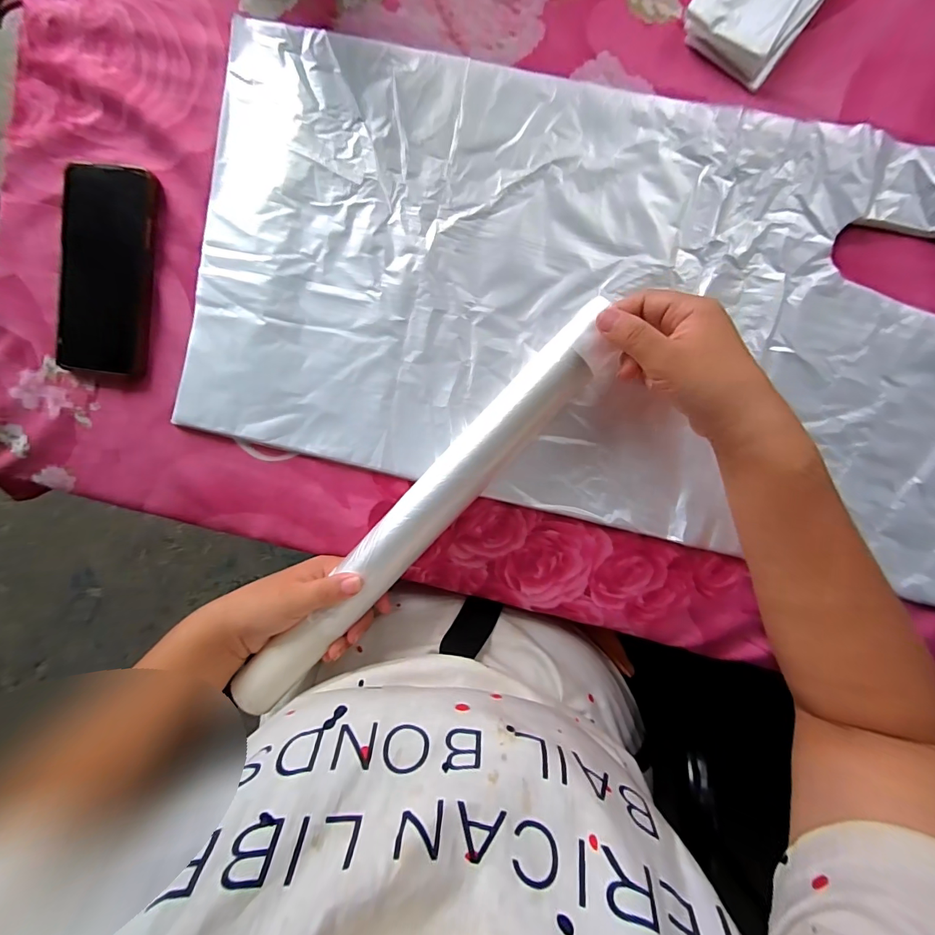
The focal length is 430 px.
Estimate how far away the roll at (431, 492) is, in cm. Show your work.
Edges: (597, 332), (237, 703)
True size ≈ 38.3 cm
Apparent size = sqrt((597 - 237)^2 + (703 - 332)^2) = 517 px
Distance from the camera = focal length * true size / apparent size = 430 * 38.3 / 517 = 31.9 cm
